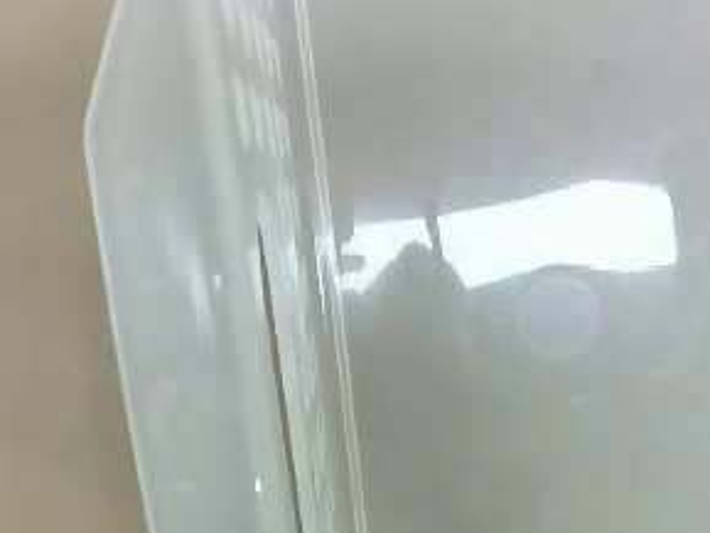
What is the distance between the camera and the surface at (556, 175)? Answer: 156 millimetres.
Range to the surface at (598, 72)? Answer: 154 millimetres.
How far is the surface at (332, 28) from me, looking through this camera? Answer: 152 millimetres.
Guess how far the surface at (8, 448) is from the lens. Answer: 169 millimetres.
